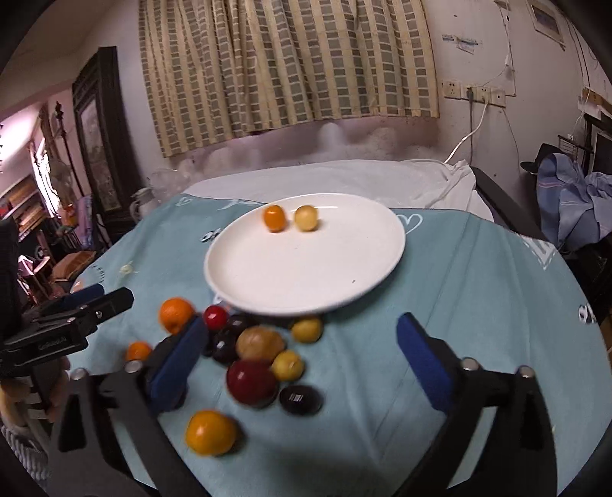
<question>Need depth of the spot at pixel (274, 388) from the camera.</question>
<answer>~6.2 in</answer>
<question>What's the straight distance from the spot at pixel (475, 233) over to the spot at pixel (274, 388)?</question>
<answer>~11.4 in</answer>
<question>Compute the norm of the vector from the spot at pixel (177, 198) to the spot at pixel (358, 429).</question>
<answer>~28.8 in</answer>
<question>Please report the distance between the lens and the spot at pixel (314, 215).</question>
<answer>~13.7 in</answer>
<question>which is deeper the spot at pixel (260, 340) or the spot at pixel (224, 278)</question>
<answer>The spot at pixel (224, 278)</answer>
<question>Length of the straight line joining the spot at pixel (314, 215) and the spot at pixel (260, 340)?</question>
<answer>~8.4 in</answer>
